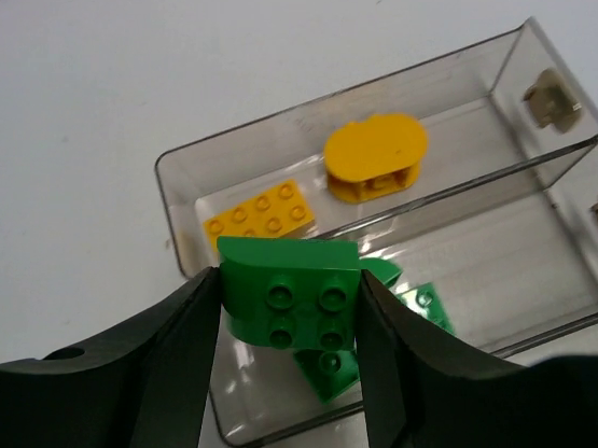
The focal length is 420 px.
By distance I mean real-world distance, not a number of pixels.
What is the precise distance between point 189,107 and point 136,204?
8.3 centimetres

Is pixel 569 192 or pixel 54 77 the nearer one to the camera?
pixel 569 192

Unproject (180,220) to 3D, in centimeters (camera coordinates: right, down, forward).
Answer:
(-6.9, -0.2, 24.7)

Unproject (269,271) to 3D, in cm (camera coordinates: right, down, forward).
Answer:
(-0.9, 1.5, 12.9)

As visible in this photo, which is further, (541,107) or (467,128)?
(467,128)

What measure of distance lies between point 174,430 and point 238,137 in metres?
0.182

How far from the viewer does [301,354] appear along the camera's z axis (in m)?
0.227

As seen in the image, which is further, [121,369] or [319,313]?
[319,313]

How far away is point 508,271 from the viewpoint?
25.4 centimetres

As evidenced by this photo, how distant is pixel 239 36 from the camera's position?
13.18 inches

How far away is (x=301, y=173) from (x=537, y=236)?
0.156m

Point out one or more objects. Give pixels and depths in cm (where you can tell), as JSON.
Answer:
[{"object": "tray", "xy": [183, 199]}, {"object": "green brick", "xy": [291, 291], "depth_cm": 12.6}]

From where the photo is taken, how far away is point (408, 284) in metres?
0.257

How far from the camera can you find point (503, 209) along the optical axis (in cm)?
26.7

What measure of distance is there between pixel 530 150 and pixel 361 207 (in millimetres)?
119

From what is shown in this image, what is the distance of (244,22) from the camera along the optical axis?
339 millimetres

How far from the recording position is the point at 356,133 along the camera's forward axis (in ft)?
0.847

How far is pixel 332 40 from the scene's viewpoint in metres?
0.325
